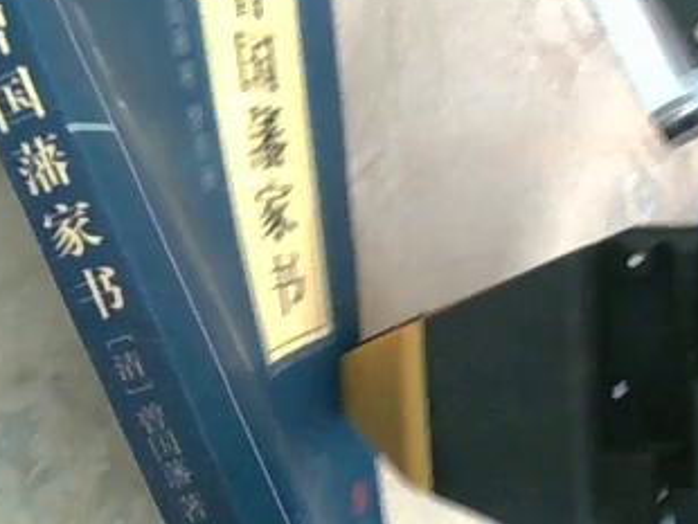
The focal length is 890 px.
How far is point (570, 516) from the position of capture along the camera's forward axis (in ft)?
0.450

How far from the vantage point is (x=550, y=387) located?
0.143 m

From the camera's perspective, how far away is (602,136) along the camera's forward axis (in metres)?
0.316

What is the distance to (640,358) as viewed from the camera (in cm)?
14.4

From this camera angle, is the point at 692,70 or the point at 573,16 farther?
the point at 573,16

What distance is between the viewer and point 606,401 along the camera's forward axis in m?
0.142

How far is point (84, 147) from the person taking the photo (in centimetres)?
9.2

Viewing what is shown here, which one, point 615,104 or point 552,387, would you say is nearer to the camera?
point 552,387

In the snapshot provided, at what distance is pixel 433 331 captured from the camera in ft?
0.513

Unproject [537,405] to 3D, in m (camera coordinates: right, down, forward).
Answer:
(0.032, 0.024, 0.145)

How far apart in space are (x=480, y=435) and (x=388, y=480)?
9.4 centimetres

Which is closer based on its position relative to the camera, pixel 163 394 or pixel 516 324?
pixel 163 394

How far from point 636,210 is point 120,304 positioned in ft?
0.901

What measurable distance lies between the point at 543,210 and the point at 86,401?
16.5 cm

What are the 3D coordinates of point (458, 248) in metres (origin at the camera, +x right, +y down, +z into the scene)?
(0.033, -0.004, 0.259)

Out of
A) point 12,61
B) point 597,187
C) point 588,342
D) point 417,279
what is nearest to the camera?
point 12,61

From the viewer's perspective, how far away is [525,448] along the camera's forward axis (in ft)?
0.478

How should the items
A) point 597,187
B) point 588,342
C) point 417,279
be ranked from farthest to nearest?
point 597,187, point 417,279, point 588,342

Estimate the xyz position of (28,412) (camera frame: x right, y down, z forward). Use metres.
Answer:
(-0.059, 0.028, 0.173)

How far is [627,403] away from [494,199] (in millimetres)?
134

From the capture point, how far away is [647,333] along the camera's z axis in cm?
14.5

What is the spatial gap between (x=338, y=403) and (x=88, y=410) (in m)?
0.051
